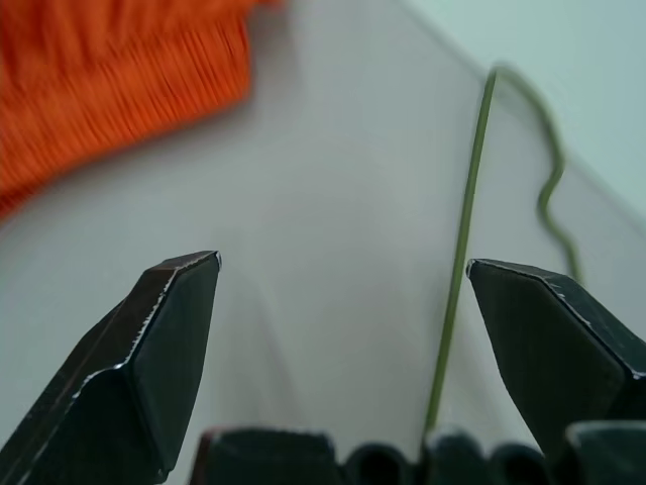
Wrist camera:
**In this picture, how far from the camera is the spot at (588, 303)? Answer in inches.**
Looks like 2.7 inches.

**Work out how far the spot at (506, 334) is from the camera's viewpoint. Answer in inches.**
Estimated at 3.3 inches.

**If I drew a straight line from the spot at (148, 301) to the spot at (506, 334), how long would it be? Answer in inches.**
About 2.8 inches apart.

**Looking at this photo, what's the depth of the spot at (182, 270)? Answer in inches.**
Approximately 3.1 inches.

